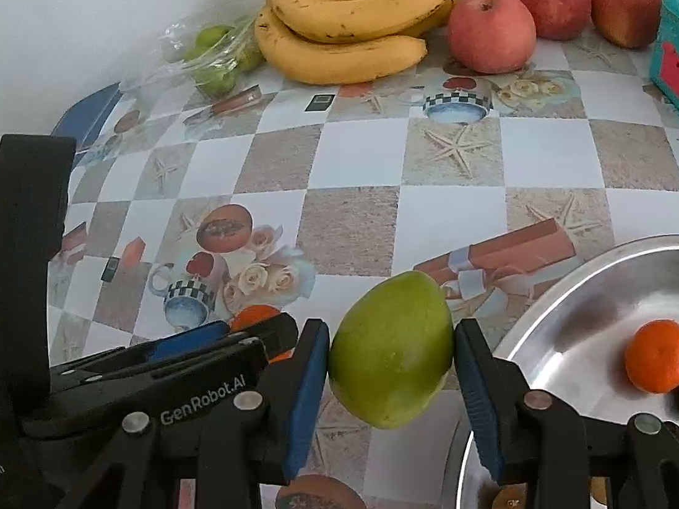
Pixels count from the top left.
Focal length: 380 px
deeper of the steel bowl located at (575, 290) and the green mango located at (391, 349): the steel bowl
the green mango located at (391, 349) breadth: 3.8 centimeters
